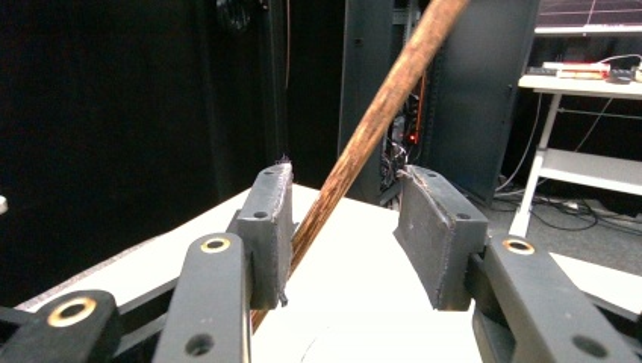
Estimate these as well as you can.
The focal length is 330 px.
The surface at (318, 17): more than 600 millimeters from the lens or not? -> Yep
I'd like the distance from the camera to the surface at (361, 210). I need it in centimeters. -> 58.2
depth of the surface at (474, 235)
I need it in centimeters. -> 7.5
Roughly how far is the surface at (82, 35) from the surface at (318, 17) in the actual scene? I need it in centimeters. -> 82.9
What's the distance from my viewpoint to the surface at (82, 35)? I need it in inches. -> 33.0
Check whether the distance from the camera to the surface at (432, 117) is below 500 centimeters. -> Yep
